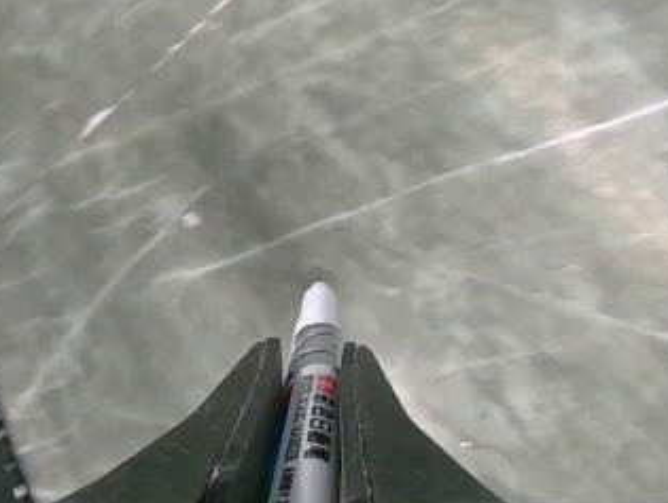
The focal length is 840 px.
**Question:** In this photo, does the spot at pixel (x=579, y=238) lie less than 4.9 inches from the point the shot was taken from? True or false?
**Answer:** False.

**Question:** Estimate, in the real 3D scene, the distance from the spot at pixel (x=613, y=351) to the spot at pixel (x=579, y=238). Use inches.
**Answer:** Approximately 1.7 inches.

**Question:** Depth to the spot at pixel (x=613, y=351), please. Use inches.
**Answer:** Maybe 11.1 inches.

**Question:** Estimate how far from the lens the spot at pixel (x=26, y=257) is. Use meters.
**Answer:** That's 0.420 meters.

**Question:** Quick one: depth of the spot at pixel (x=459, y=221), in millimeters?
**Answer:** About 319 millimeters.

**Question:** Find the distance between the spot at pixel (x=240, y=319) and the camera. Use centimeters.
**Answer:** Around 35.2 centimeters.

